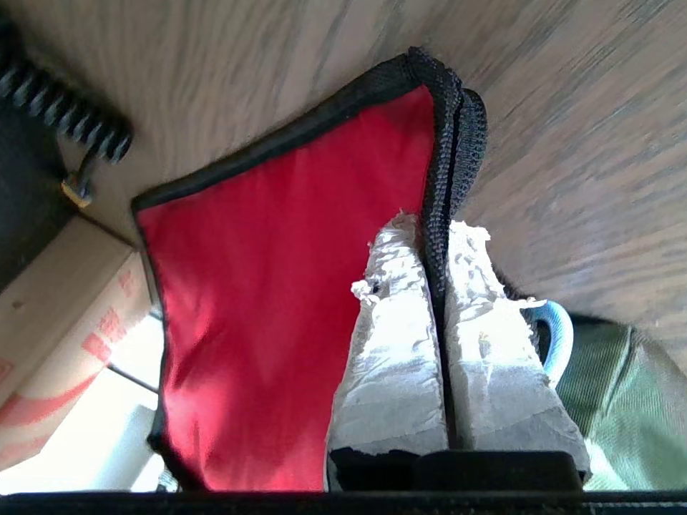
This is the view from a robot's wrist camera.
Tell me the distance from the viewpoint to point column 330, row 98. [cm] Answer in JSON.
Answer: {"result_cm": 16.9}
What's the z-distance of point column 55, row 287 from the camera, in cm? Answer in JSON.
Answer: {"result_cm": 43.8}
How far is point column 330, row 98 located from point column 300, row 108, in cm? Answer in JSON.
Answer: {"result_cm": 1.7}
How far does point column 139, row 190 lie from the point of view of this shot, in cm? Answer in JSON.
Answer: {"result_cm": 33.5}
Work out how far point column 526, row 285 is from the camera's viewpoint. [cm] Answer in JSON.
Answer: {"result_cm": 20.8}
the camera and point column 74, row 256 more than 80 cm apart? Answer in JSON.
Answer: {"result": false}
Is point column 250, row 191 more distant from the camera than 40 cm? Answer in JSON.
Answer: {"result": false}
